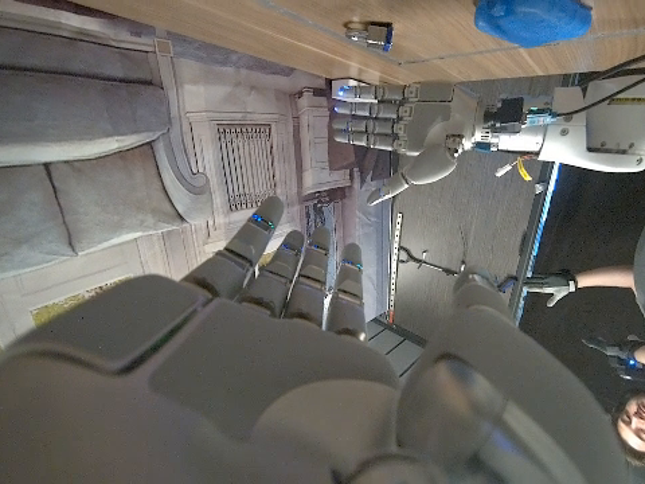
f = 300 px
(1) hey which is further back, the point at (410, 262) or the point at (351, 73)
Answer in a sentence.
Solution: The point at (410, 262) sits farther back.
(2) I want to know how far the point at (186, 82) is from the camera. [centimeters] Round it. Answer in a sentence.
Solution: It's about 64 cm away.
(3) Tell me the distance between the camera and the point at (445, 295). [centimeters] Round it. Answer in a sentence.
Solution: Its depth is about 159 cm.
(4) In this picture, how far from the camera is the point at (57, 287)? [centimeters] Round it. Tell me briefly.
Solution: Roughly 55 cm.
